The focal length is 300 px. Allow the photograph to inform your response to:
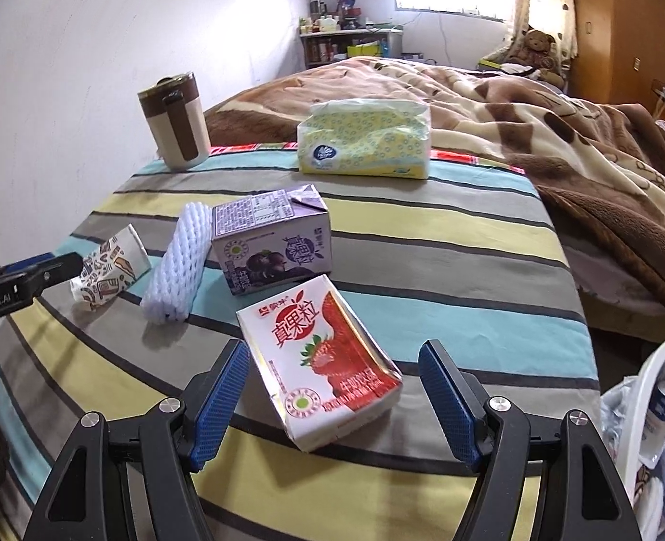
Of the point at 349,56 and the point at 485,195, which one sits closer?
the point at 485,195

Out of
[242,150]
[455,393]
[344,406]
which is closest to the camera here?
[455,393]

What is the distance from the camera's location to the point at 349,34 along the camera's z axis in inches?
69.10

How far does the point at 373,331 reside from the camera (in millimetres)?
167

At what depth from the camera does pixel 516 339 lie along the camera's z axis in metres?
0.149

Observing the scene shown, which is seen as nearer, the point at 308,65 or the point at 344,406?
the point at 344,406

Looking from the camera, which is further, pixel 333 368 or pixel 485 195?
pixel 485 195

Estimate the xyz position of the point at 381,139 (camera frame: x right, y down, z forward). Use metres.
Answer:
(0.048, -0.128, 0.267)

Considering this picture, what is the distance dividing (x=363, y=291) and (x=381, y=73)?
1.126 metres

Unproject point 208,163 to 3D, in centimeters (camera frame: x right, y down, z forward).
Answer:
(-17.2, -14.8, 36.7)

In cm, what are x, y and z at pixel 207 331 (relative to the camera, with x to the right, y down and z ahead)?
(-8.0, 3.9, 17.5)

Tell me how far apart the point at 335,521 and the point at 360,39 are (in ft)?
8.360

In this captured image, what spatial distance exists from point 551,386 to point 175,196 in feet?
1.295

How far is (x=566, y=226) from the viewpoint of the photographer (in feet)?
1.024

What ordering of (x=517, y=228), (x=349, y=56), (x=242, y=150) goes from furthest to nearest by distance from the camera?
(x=349, y=56) > (x=242, y=150) > (x=517, y=228)

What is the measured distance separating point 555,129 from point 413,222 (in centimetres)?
51.8

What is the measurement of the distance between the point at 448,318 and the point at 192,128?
34.9 centimetres

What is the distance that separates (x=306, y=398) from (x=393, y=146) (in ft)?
0.775

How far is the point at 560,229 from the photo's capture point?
0.319 metres

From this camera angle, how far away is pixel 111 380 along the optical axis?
0.492ft

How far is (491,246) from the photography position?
0.205m

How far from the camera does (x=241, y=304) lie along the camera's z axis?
190 mm

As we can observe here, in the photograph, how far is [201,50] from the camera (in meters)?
1.103
